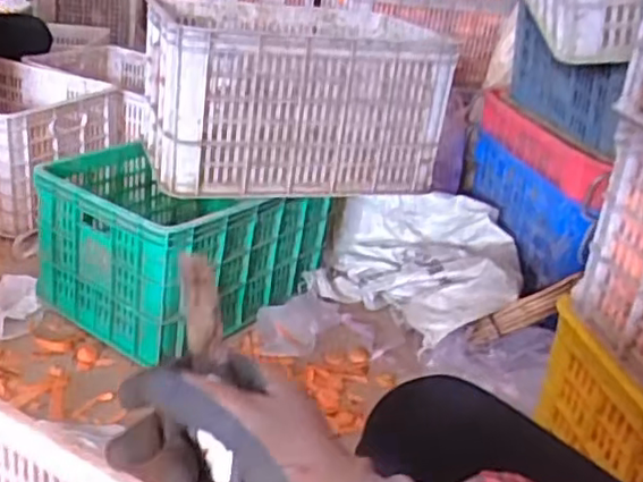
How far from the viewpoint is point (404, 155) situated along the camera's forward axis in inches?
50.30

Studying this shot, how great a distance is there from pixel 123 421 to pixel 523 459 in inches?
26.62

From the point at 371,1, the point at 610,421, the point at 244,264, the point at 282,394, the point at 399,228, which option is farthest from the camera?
the point at 371,1

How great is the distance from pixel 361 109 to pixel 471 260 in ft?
1.185

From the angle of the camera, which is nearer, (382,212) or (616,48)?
(616,48)

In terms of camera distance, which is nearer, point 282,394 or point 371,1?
point 282,394

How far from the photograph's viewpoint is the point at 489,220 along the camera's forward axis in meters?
1.518

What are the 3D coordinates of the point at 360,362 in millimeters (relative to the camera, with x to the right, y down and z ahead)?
(63, 203, 1246)

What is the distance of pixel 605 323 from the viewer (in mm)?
884

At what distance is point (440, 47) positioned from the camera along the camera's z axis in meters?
1.212

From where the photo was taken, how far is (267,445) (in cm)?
34.9

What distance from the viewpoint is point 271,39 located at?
1.115 meters

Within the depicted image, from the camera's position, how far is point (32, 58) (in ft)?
5.844

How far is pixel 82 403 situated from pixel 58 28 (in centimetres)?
147.3

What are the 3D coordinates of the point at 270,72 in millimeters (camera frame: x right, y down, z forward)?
(-82, -273, 1140)

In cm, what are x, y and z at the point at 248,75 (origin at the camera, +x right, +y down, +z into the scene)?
(-11.6, -26.4, 112.7)

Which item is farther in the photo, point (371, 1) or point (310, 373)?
point (371, 1)

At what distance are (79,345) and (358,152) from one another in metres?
0.574

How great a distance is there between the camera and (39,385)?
109.1cm

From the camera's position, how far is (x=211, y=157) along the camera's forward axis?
115.9 centimetres

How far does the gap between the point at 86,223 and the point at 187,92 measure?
280 millimetres

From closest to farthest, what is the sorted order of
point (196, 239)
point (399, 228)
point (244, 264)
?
point (196, 239)
point (244, 264)
point (399, 228)

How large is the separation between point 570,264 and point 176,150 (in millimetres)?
732
